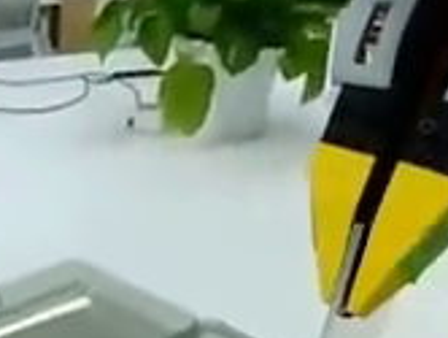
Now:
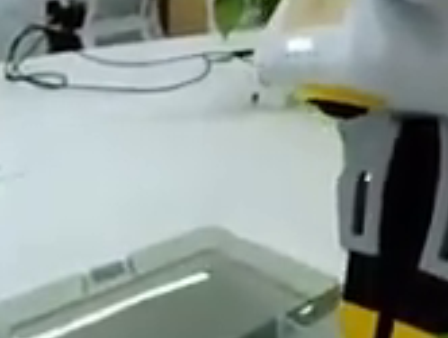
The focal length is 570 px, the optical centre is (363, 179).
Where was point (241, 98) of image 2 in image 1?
[117, 122]
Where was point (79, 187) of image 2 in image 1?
out of view
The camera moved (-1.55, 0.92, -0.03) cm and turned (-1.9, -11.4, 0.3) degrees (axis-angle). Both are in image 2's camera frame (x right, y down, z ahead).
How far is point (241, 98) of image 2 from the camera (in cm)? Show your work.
Match in image 1: (117, 122)
Lens distortion: too large to triangulate
Depth ≈ 79.7 cm
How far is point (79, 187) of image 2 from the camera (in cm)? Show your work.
Match in image 1: out of view, so can't triangulate
Depth ≈ 46.9 cm
